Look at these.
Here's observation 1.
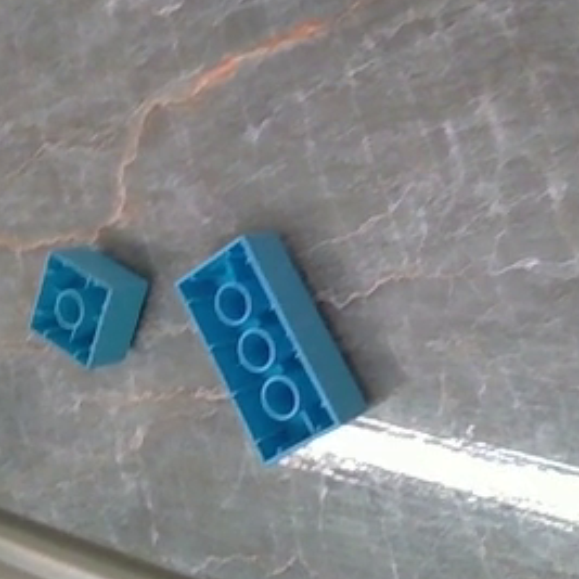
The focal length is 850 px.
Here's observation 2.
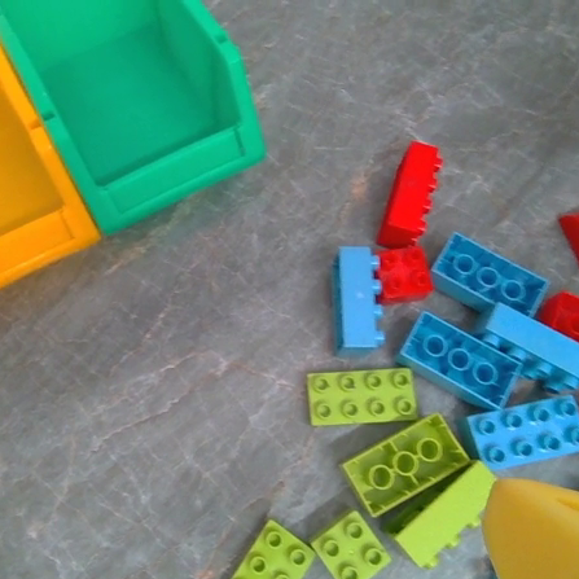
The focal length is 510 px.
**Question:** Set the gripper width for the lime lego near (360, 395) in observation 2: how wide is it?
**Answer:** My estimate is 33 mm.

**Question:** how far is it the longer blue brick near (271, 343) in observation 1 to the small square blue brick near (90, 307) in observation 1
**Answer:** I get 76 mm.

